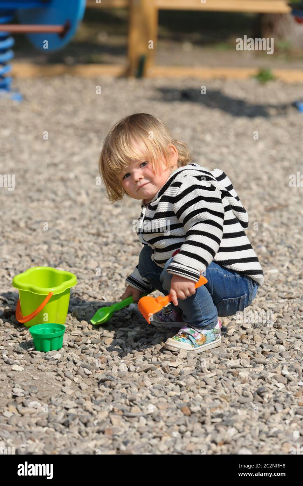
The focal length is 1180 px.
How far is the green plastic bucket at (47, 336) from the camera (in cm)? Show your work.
Endpoints: (29, 330), (65, 330)
Physical size: about 15.2 cm
Size in pixels = 65 - 29 = 36 px
Depth = focal length * physical size / size in pixels = 1180 * 15.2 / 36 = 498.2 cm
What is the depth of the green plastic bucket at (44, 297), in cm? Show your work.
Endpoints: (12, 283), (76, 283)
Physical size: about 28.5 cm
Size in pixels = 76 - 12 = 64 px
Depth = focal length * physical size / size in pixels = 1180 * 28.5 / 64 = 525.5 cm
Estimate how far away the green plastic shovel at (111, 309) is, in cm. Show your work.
Endpoints: (91, 324), (130, 296)
Physical size: about 22.4 cm
Size in pixels = sqrt((130 - 91)^2 + (324 - 296)^2) = 48 px
Depth = focal length * physical size / size in pixels = 1180 * 22.4 / 48 = 550.7 cm
